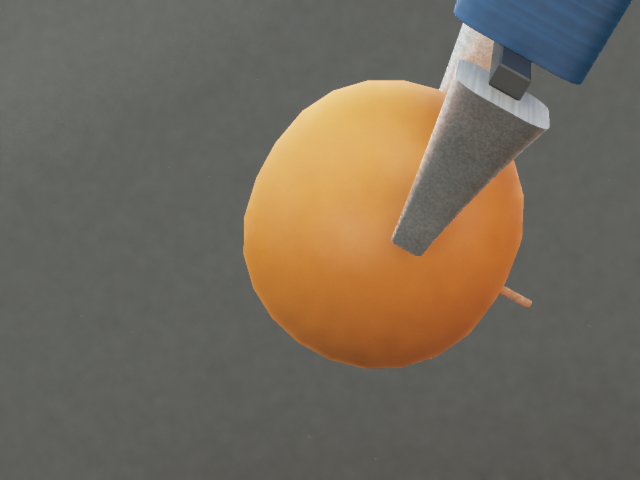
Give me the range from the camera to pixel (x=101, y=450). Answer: Roughly 0.561m.
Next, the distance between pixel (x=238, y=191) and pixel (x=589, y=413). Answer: Roughly 0.303m.
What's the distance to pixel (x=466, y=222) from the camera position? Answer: Roughly 0.418m.
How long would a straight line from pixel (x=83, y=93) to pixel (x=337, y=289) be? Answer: Roughly 0.644m.
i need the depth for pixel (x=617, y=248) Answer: Roughly 0.746m.
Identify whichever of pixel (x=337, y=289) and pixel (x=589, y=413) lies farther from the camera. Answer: Pixel (x=589, y=413).
